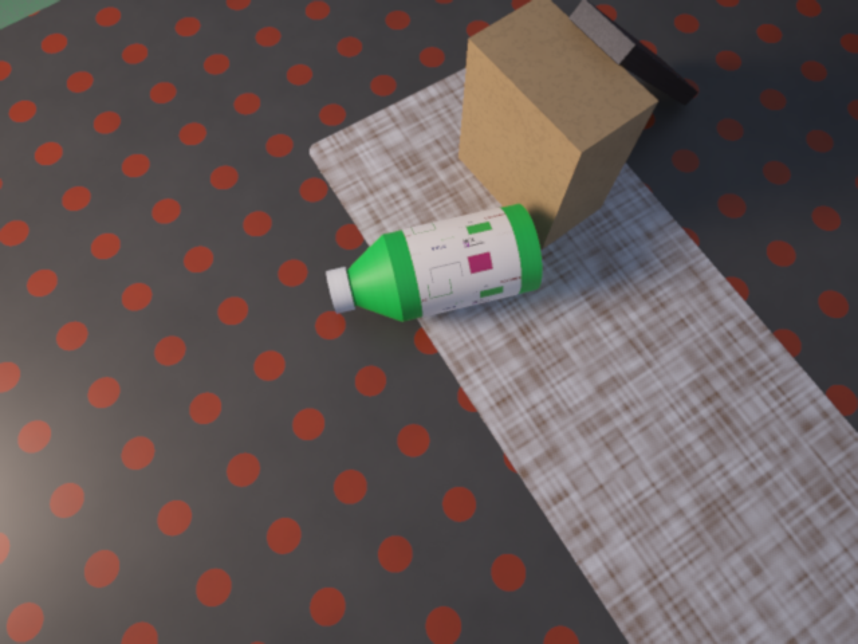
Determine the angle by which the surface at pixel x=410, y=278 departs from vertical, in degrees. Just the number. 61
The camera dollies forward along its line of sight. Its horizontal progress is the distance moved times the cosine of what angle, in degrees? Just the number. 70
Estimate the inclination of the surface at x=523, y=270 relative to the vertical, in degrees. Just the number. 37
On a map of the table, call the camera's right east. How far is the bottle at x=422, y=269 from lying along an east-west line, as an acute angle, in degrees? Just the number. 14
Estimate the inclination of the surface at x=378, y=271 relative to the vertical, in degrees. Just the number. 56
